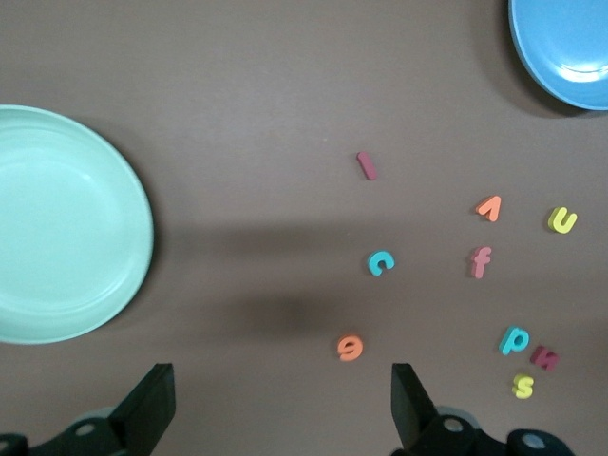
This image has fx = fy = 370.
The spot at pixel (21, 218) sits 31.3 cm from the camera.
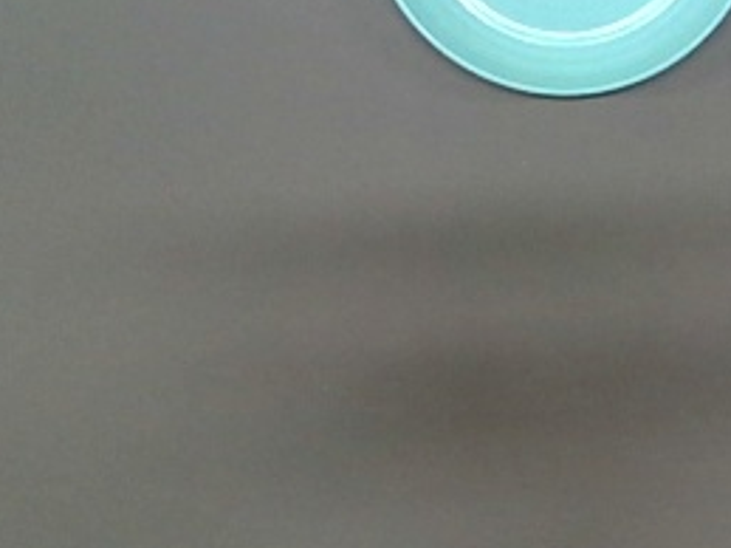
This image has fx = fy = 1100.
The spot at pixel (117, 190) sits 61.2 cm from the camera.
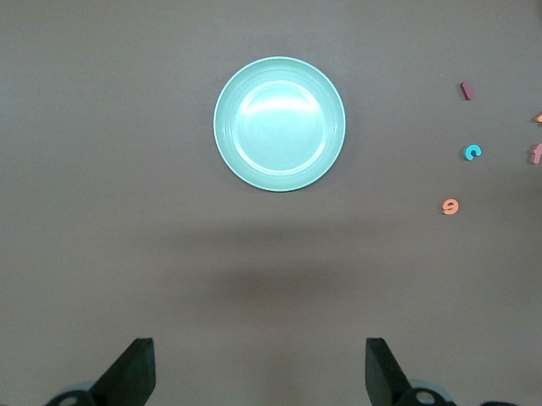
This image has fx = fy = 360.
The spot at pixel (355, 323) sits 60.4 cm from the camera.
